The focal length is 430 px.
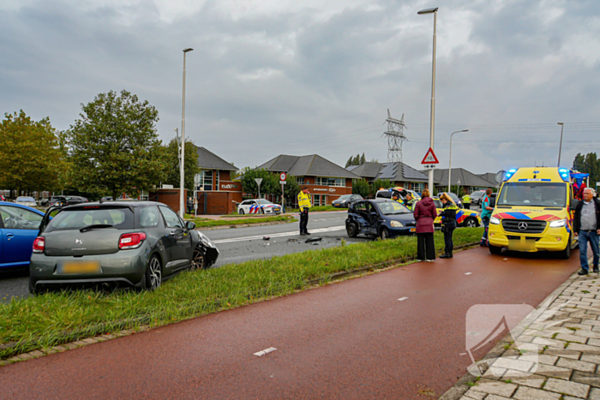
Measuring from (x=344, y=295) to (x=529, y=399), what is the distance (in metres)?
3.70

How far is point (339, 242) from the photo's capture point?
46.0ft

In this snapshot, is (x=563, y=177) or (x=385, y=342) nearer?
(x=385, y=342)

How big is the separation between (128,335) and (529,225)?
949 centimetres

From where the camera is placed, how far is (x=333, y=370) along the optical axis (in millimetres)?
3787

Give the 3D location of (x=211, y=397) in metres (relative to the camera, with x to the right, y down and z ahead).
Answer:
(-0.69, 1.52, 3.29)

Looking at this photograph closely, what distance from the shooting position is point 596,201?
8430 millimetres

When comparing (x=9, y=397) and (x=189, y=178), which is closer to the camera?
(x=9, y=397)

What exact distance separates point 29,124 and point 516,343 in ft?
154

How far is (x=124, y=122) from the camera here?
25.6 metres

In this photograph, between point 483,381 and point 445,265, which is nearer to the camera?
point 483,381

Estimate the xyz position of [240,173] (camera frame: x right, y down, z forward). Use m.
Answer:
(-9.22, -4.11, 65.94)

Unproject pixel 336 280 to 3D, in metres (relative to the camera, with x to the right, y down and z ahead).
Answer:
(0.68, 1.50, 7.91)

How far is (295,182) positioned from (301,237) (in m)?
40.2

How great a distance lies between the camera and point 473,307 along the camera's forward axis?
5.93 m

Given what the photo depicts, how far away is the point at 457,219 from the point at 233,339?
16.7 meters

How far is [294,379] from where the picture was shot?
360 cm

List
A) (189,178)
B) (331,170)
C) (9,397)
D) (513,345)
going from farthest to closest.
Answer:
(331,170) → (189,178) → (513,345) → (9,397)

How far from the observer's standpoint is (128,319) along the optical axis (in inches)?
196

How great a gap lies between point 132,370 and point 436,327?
3344 mm

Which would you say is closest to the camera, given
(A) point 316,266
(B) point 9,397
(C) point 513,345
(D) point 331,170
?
(B) point 9,397

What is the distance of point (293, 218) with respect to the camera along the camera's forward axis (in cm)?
2534

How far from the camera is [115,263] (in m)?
5.74
